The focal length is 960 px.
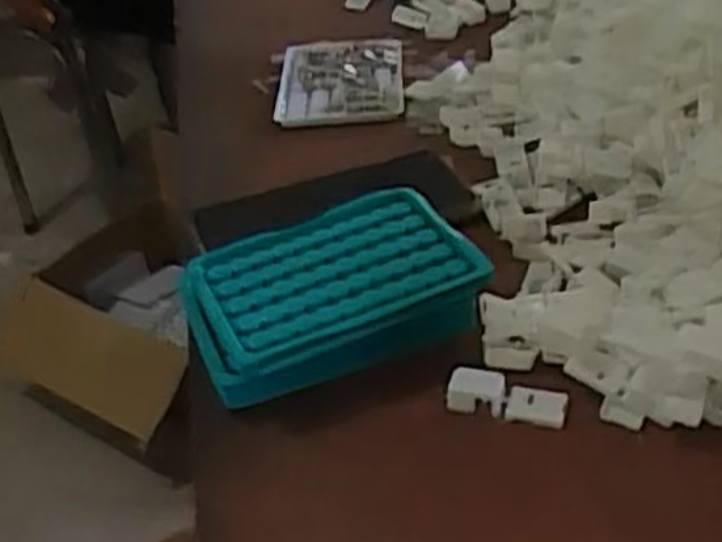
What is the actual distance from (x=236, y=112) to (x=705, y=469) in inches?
18.44

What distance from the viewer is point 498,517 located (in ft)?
1.311

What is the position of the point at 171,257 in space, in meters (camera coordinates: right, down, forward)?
(-0.384, -0.026, 1.958)

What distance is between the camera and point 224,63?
0.891 metres

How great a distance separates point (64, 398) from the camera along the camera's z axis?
1565 millimetres

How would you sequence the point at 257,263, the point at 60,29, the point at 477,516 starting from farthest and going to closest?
the point at 60,29 → the point at 257,263 → the point at 477,516

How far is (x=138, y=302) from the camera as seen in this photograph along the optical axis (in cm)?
175.4

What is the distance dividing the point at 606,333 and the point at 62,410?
1284 mm

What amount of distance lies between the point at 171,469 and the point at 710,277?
1144 mm

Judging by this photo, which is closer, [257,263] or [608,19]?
[257,263]

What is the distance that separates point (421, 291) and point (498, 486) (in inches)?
4.14

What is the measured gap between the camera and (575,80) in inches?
27.15

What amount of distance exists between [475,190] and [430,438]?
0.705 ft

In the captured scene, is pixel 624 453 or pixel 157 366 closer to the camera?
pixel 624 453

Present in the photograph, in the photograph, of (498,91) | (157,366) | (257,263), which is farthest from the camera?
(157,366)

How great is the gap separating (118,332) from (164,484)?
0.257 m

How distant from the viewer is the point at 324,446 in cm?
45.1

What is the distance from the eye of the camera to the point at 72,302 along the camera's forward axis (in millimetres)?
1607

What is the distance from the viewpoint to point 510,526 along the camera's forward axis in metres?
0.395

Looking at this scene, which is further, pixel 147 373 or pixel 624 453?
pixel 147 373

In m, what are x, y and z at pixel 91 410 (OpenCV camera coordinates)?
(-0.423, 0.218, 1.521)

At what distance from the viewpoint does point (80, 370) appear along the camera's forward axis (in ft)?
5.161

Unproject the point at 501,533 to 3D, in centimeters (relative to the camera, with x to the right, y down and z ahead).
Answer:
(5.8, 10.8, 39.2)
